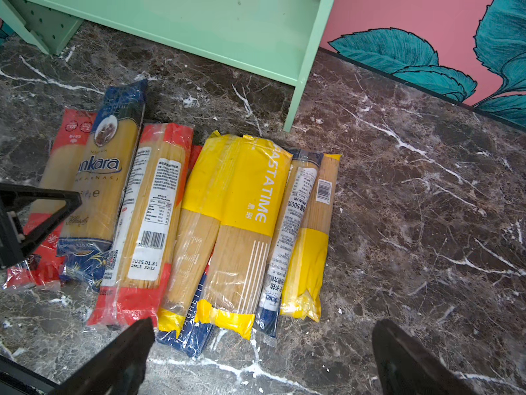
Report the vector from the camera to the white label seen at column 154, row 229 as three numbers in inches, with axes x right, y down, z forward.
-5.7, 1.3, 11.8
Tell me the x, y, z offset in inches from the gripper's fingertips to the yellow-ended pack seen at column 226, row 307, along camera axes x right, y down, z forward.
-1.7, 2.8, 7.2
